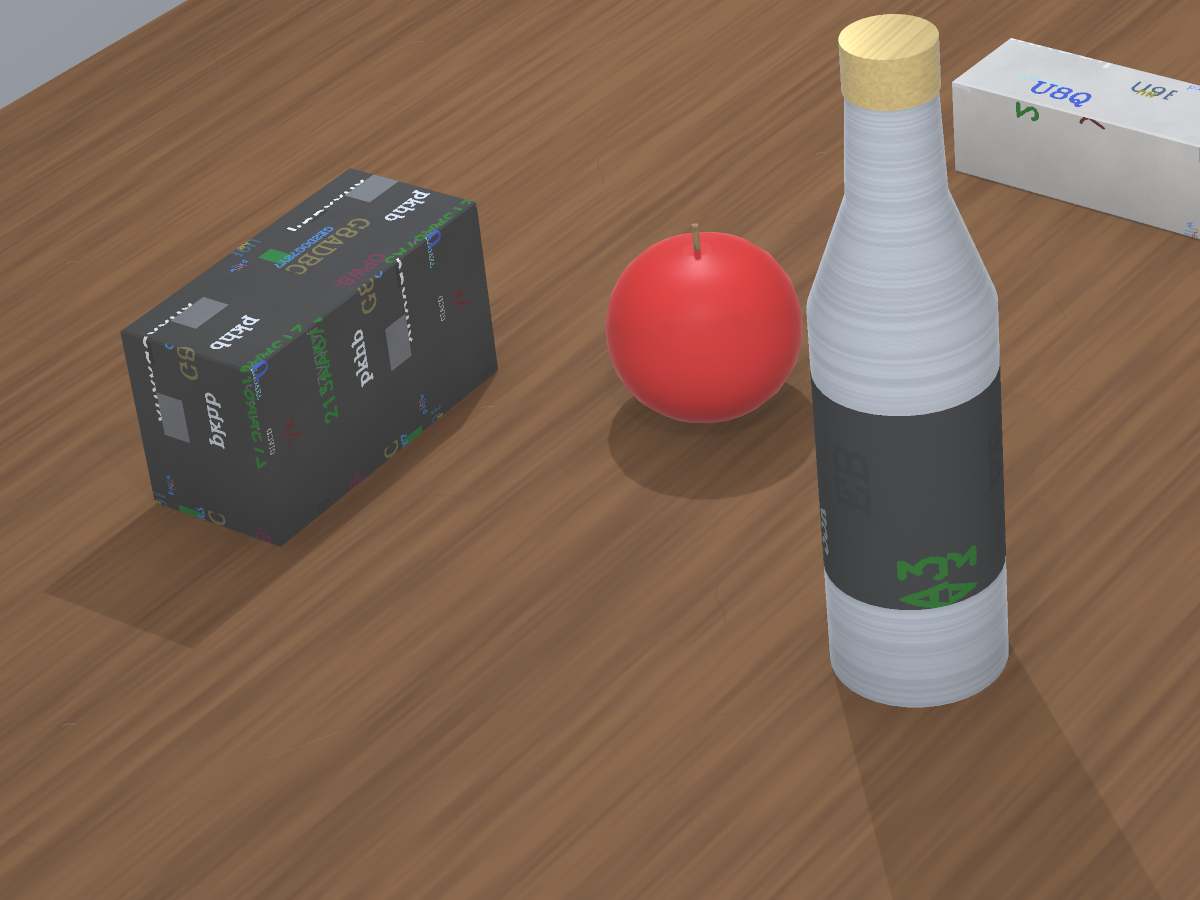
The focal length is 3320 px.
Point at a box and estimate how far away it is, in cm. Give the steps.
Pixel: (311, 354)
Endpoints: (149, 475), (480, 238)
Span in the image = sqrt((480 - 149)**2 + (475 - 238)**2) = 407 px
Real span ~ 15.4 cm
Distance = focal length * real span / span in the image = 3320 * 15.4 / 407 = 125.6 cm
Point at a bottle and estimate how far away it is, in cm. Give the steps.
Pixel: (906, 395)
Endpoints: (810, 364), (999, 356)
Span in the image = sqrt((999 - 810)**2 + (364 - 356)**2) = 189 px
Real span ~ 5.9 cm
Distance = focal length * real span / span in the image = 3320 * 5.9 / 189 = 103.6 cm
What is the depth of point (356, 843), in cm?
106.4
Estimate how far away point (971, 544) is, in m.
1.065
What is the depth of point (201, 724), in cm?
112.3
